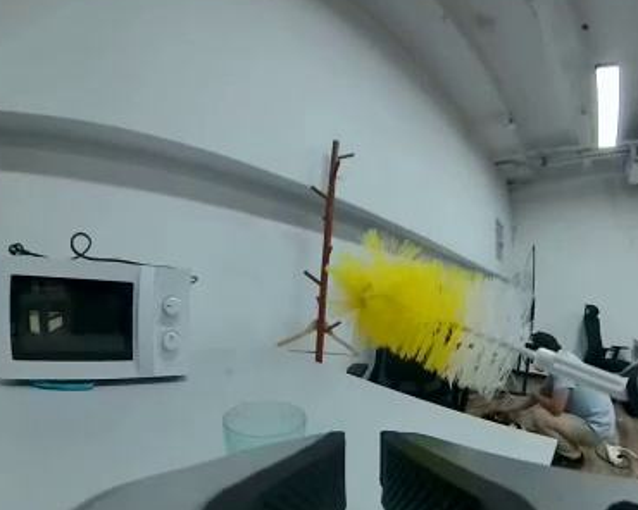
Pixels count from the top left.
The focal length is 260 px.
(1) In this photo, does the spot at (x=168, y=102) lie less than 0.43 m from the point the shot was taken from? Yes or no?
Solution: no
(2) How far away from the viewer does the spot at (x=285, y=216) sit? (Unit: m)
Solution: Looking through the camera, the spot at (x=285, y=216) is about 1.309 m away.
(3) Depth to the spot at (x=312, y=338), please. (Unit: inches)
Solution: The camera sees the spot at (x=312, y=338) at a depth of 47.4 in.
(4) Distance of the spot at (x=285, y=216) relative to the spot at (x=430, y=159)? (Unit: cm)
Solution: The distance from the spot at (x=430, y=159) to the spot at (x=285, y=216) is 135.3 cm.
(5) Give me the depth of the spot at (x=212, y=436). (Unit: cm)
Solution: The spot at (x=212, y=436) appears at a camera distance of 31.0 cm.
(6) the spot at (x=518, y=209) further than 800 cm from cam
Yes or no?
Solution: no
